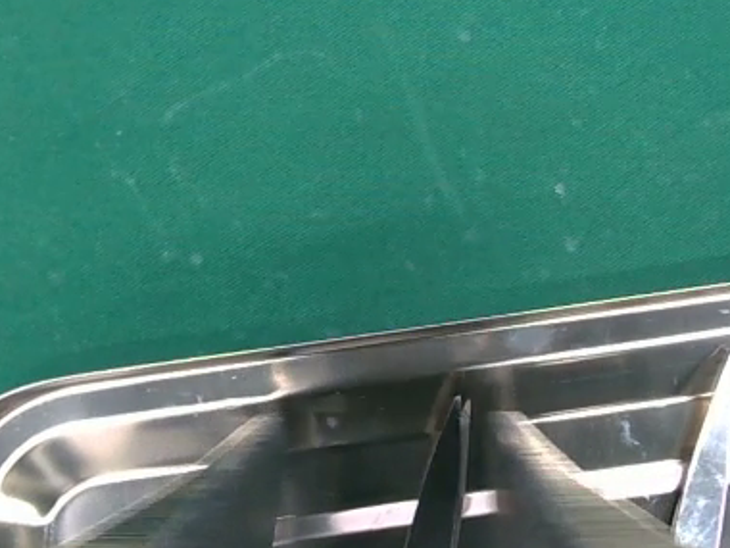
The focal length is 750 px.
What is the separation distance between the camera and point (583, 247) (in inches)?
5.92

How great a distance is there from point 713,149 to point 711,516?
0.07 meters

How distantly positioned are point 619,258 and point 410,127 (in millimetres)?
51

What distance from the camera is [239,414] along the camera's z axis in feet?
0.50

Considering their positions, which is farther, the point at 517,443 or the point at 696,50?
the point at 696,50

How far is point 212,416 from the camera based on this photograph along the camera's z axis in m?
0.15

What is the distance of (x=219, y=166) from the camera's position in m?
0.16

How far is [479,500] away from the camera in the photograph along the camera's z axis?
0.15m

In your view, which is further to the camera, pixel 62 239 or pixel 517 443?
pixel 62 239

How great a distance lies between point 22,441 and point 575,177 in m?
0.12

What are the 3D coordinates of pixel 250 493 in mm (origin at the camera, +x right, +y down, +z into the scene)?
(-18, 35, 119)

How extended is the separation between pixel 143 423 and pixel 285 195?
2.14 inches

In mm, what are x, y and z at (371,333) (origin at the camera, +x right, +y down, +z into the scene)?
(2, 12, 154)

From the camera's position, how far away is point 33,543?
0.15 meters

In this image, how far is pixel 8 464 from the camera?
15.5 centimetres

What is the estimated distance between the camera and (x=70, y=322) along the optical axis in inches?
6.32

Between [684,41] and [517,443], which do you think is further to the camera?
[684,41]

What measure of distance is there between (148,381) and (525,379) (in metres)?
0.07

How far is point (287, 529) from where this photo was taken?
149 mm

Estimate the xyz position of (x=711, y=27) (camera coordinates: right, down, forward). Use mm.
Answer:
(72, -51, 150)
